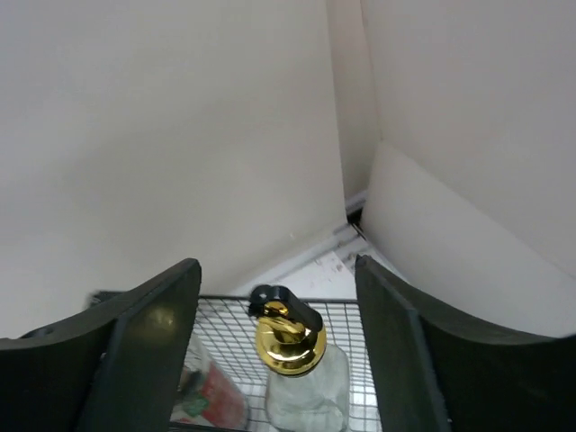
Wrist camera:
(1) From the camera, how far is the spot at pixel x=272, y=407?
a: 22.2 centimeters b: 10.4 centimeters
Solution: a: 22.2 centimeters
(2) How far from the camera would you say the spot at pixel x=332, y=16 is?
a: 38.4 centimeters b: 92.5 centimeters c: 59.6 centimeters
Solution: a: 38.4 centimeters
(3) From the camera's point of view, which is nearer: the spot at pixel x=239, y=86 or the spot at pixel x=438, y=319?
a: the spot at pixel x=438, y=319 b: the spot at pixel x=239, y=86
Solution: a: the spot at pixel x=438, y=319
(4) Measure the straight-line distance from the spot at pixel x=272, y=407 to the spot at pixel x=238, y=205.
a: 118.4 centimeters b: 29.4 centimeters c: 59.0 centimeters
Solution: b: 29.4 centimeters
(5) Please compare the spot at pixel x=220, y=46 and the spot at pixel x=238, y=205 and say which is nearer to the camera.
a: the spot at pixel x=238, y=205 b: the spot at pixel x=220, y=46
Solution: b: the spot at pixel x=220, y=46
